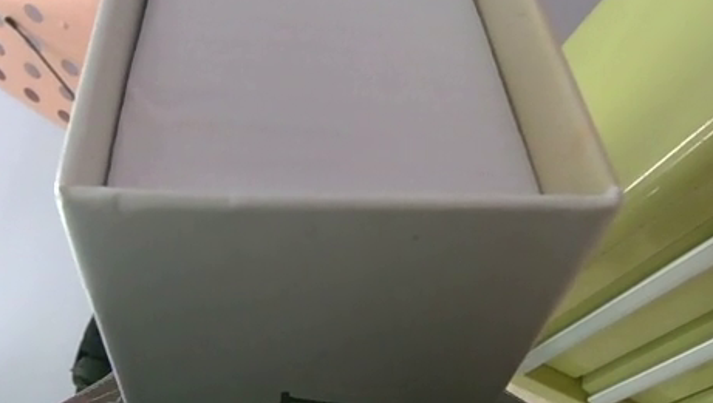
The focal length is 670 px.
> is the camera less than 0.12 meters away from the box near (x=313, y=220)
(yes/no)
Yes.
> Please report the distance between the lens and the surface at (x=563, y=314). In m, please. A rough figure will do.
0.37 meters.
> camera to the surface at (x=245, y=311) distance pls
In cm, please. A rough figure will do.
6 centimeters.
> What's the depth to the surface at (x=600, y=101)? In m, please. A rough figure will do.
0.35 meters.
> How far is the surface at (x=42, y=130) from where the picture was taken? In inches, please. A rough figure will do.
29 inches.
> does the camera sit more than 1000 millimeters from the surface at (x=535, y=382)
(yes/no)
No.
